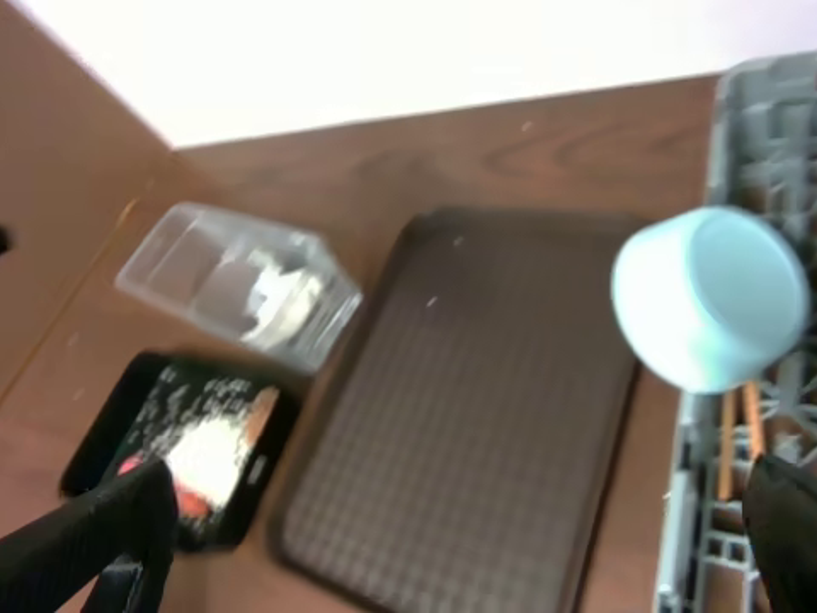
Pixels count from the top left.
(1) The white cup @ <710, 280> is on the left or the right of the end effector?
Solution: Right.
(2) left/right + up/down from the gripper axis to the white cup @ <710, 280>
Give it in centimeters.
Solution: Right by 13.7 centimeters, then down by 4.6 centimeters.
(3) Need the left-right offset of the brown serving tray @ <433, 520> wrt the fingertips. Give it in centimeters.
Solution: Left by 2.9 centimeters.
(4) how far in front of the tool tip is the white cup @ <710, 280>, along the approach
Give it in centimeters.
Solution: Roughly 21.7 centimeters.
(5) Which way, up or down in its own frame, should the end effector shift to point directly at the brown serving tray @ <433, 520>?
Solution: Down.
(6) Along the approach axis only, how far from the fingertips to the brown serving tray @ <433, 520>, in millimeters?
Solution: Roughly 278 millimeters.
